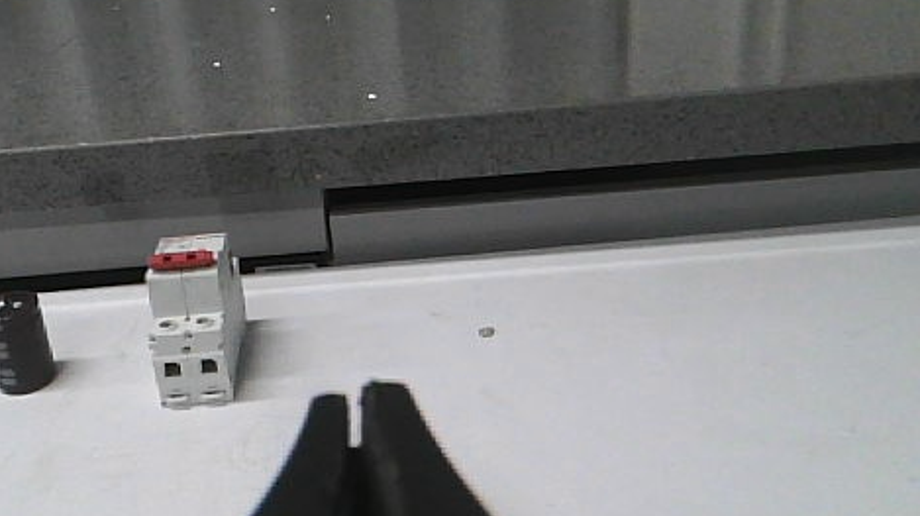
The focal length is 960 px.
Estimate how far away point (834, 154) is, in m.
0.586
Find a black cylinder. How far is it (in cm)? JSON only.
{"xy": [14, 334], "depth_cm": 48.7}
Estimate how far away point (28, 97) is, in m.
0.662
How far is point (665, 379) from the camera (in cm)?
46.0
